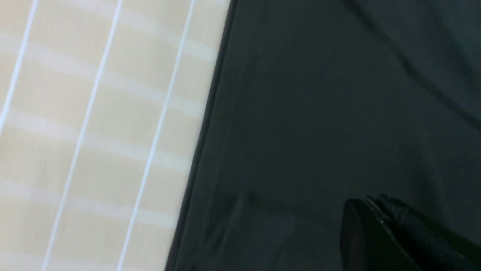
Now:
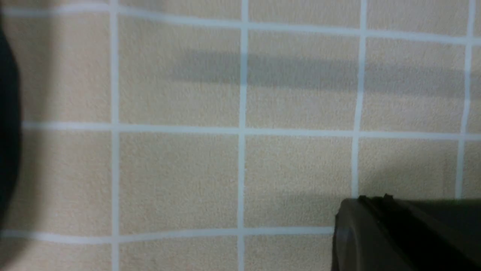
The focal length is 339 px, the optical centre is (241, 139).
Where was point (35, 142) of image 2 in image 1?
out of view
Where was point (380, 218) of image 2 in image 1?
on the gripper
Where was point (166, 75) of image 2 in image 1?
out of view
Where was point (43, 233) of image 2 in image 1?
out of view
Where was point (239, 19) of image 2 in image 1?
out of view
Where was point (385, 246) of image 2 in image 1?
on the gripper
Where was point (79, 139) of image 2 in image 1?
out of view
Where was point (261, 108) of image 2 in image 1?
out of view
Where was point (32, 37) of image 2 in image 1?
out of view
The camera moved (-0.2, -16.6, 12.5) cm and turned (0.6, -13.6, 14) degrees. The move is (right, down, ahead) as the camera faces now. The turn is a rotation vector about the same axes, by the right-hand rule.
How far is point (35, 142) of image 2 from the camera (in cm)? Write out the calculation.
Same point in image 1: out of view, so can't triangulate
Depth ≈ 11.8 cm
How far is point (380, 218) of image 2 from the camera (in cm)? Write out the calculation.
Same point in image 1: it moves with the camera, so can't triangulate
Depth ≈ 10.4 cm
